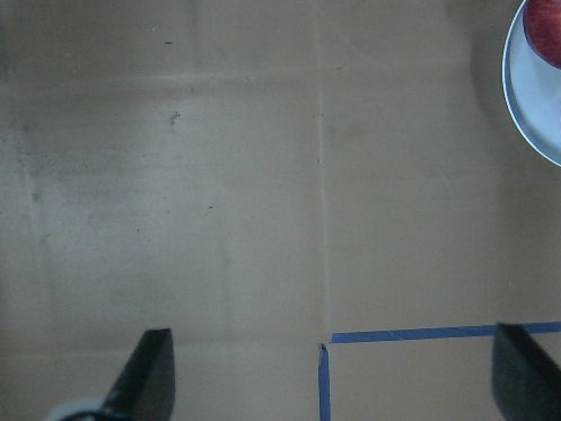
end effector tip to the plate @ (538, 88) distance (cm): 35
